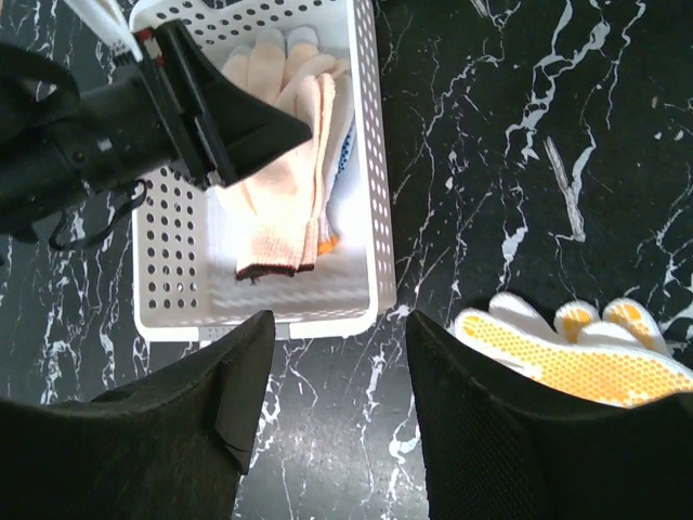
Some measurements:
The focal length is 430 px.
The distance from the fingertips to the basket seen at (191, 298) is 291 mm.
